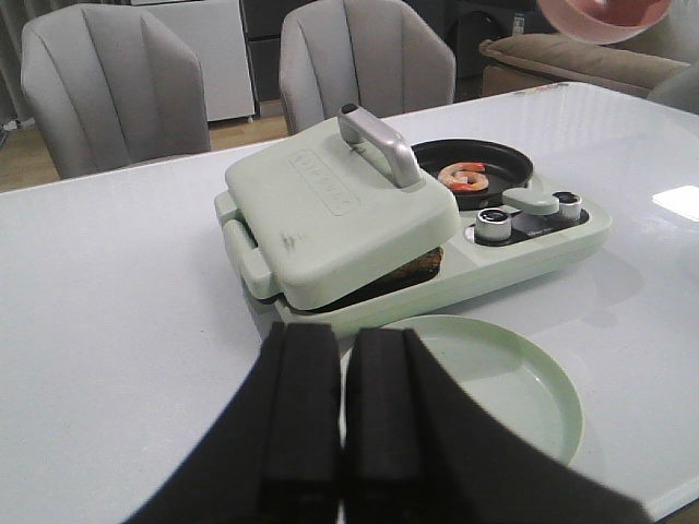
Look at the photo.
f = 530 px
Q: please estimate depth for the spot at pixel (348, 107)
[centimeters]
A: 54 centimeters.
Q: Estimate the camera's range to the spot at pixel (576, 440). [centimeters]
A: 37 centimeters.
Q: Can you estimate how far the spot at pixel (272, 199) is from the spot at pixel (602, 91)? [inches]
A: 34 inches.
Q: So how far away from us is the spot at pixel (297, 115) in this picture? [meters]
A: 1.35 meters.
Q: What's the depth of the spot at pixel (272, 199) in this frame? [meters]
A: 0.52 meters.
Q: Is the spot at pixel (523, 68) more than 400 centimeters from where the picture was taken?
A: No.
